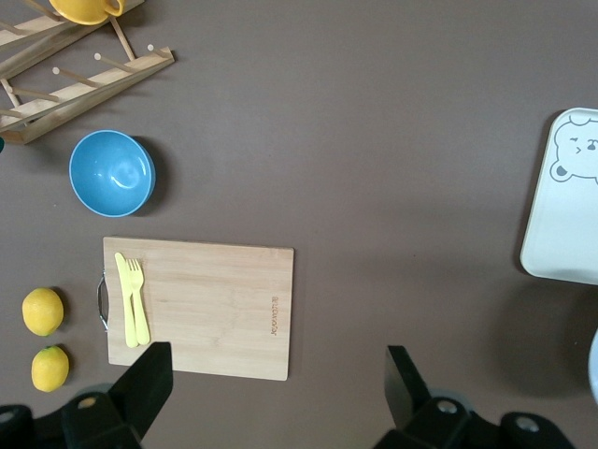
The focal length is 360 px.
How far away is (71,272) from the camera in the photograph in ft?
2.125

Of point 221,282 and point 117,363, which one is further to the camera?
point 117,363

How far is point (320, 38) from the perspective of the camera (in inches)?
21.95

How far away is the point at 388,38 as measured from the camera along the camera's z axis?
1.809ft

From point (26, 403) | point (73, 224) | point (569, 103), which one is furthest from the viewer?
point (26, 403)

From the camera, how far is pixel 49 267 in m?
0.650

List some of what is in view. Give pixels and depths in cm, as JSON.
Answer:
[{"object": "cutting board", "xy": [224, 304], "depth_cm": 62.6}]

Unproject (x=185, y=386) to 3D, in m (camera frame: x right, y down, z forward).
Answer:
(-0.216, 0.293, 0.668)

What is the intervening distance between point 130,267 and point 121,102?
0.276m

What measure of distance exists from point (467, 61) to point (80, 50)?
61.6cm

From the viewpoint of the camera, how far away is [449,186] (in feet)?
1.908

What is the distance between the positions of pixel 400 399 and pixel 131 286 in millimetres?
601

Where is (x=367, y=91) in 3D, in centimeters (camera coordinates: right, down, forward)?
(10.3, -21.5, 56.6)

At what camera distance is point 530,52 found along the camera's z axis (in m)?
0.542

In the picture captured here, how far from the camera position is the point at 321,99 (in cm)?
57.2

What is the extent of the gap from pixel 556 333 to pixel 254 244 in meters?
0.532

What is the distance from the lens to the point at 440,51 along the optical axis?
550 mm

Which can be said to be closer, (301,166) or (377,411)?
(301,166)
